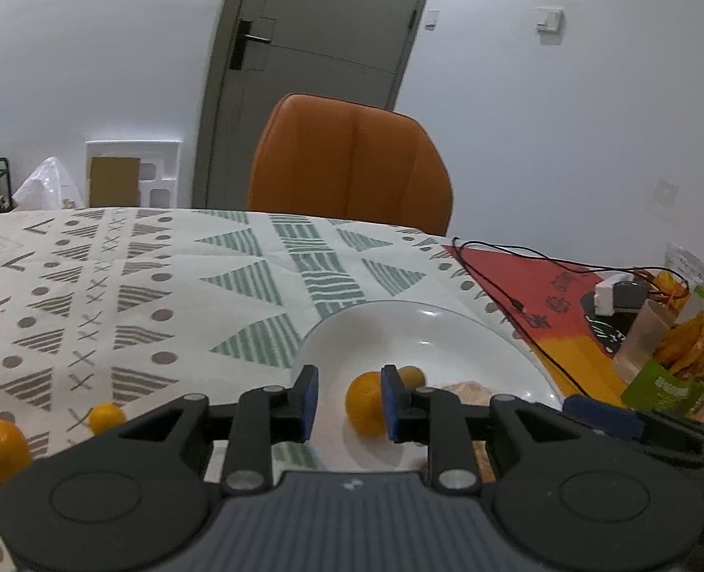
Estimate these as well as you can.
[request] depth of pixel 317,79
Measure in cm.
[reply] 142.4
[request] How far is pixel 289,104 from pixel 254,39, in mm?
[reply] 953
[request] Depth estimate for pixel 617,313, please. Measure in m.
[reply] 0.496
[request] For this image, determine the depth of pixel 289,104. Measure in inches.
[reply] 24.9
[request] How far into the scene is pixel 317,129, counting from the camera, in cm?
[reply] 67.3
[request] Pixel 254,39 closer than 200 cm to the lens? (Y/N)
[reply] Y.
